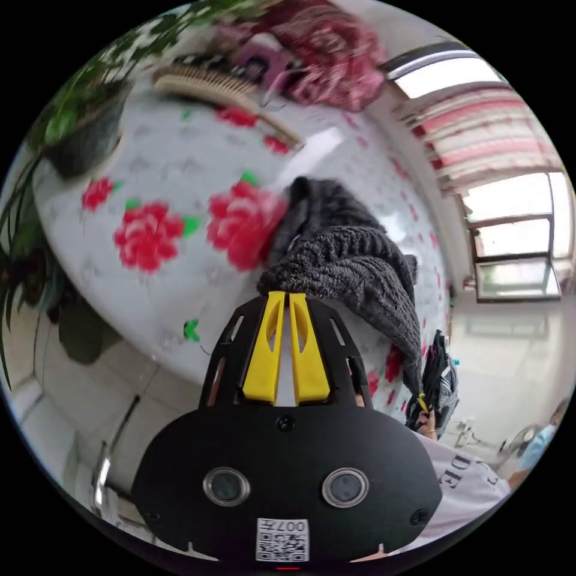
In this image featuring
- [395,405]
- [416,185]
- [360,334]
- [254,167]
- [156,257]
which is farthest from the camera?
[416,185]

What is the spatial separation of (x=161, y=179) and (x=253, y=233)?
0.248 m

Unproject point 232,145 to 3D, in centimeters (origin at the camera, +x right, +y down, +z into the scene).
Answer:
(-15.5, -38.9, 32.9)

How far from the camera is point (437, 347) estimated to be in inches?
43.79

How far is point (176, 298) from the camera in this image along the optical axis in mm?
263

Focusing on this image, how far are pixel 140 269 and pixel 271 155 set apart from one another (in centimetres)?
44.3

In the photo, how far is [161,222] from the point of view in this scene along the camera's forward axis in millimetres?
252

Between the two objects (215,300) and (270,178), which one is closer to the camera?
(215,300)

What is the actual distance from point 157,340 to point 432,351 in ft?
5.632

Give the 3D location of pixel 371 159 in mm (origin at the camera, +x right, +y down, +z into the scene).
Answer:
(486, -803, 758)

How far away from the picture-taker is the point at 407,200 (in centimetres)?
100.5

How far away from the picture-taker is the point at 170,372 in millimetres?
245

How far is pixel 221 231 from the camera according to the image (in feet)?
1.043

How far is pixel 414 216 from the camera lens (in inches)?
41.09

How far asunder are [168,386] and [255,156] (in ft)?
1.887

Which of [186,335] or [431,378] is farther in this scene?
[431,378]

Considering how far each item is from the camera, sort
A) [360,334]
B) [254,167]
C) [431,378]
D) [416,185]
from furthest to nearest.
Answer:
[416,185], [431,378], [360,334], [254,167]

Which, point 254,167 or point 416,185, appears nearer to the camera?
point 254,167

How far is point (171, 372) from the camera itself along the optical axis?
246 mm

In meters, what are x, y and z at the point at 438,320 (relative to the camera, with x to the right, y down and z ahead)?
(1.486, 0.282, 1.302)

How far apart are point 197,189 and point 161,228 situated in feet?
0.376

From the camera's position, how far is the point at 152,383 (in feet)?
0.728

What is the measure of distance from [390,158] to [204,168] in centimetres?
145.5
